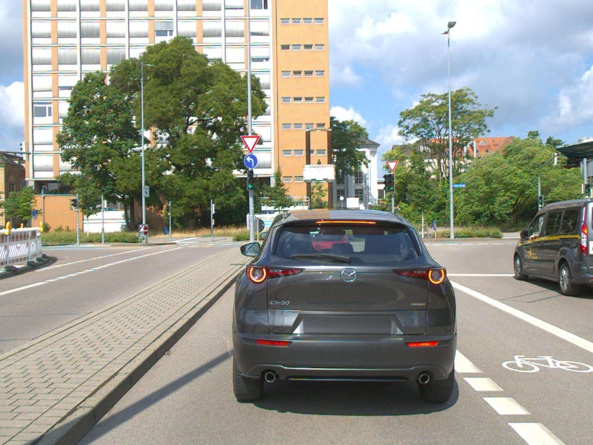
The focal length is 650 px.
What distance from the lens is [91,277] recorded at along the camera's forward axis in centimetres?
1682

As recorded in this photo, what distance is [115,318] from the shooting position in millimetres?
8765

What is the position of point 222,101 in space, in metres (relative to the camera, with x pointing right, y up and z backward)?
(-7.55, 11.72, -66.48)

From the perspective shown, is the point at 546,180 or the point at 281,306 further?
the point at 546,180

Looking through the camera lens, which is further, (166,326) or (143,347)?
(166,326)

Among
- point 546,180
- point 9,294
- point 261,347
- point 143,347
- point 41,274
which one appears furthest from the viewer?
point 546,180

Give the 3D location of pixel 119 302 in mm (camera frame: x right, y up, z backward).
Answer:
(-2872, -1235, -10695)

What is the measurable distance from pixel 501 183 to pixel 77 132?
40.8 meters

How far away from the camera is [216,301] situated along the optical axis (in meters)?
11.1

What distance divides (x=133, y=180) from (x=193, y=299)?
5391cm

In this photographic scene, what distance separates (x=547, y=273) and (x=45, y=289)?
10.9m

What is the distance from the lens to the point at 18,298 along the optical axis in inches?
499

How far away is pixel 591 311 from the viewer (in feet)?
33.9

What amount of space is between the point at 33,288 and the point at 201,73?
5446 cm

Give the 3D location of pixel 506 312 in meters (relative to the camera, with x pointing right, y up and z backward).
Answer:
(3.32, -1.35, -10.28)

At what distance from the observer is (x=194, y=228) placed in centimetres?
7128

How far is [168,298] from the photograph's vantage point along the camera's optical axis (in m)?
10.8

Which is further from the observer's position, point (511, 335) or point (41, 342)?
point (511, 335)

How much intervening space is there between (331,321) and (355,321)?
7.4 inches

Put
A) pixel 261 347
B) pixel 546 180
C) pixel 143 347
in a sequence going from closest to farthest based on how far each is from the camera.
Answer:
1. pixel 261 347
2. pixel 143 347
3. pixel 546 180

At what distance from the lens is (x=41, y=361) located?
6071 millimetres

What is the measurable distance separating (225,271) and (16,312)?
231 inches

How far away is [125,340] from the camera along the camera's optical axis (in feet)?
23.9
